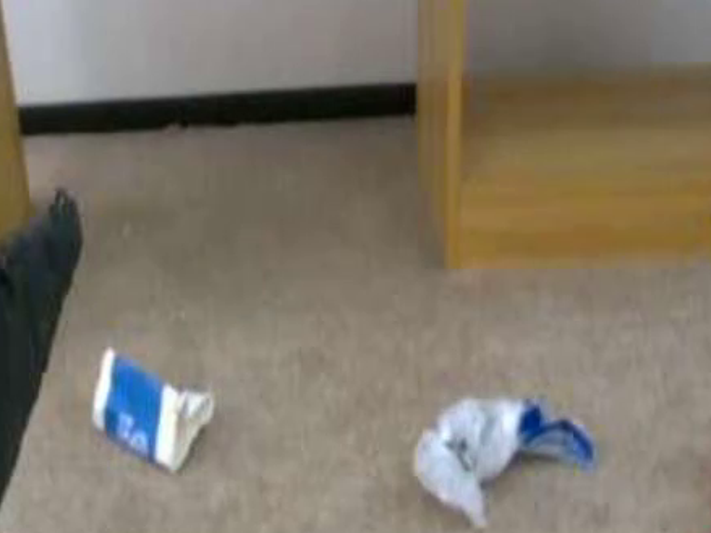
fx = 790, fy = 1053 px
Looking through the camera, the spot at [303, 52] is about 1.43 metres away.
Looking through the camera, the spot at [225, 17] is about 1.40 metres away.
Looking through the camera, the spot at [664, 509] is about 0.71 metres away.
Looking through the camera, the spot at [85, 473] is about 0.77 metres away.
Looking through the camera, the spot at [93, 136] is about 1.44 metres away.
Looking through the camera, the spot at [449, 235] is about 1.03 metres away.
